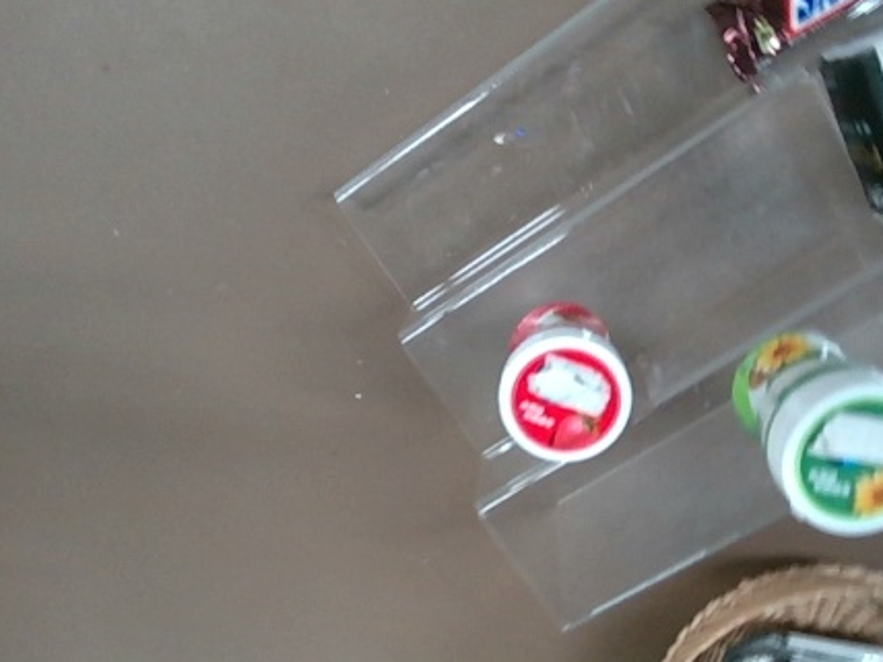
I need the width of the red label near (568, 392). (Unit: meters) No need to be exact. 0.04 m, roughly.
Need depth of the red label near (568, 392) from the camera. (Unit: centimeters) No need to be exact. It's 33 cm away.
